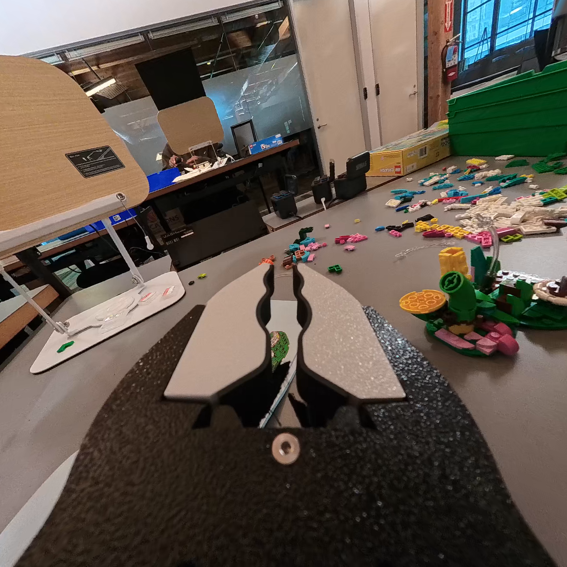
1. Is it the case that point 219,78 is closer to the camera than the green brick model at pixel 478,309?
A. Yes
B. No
B. No
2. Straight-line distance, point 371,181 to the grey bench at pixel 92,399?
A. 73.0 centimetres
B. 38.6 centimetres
A. 73.0 centimetres
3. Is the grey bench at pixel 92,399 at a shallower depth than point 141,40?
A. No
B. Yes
B. Yes
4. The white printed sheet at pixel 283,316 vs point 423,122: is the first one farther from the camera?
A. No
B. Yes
A. No
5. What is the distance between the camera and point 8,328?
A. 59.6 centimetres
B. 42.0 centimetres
B. 42.0 centimetres
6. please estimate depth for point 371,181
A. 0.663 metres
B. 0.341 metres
A. 0.663 metres
